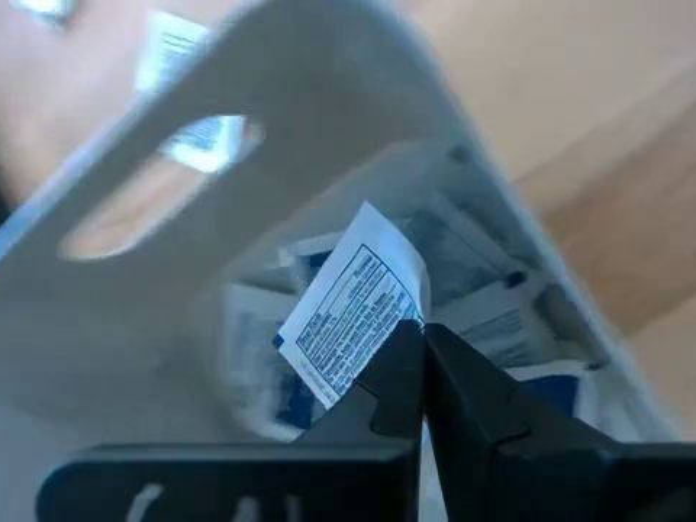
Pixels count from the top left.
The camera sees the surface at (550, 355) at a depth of 14 cm.
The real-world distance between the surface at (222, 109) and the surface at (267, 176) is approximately 7 cm.
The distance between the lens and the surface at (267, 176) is 17 cm.
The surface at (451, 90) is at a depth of 15 cm.
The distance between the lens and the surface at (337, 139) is 16 cm.
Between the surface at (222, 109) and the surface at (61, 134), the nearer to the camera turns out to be the surface at (222, 109).
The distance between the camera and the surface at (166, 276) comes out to 18 cm.
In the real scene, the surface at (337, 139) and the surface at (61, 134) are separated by 13 cm, point to point.
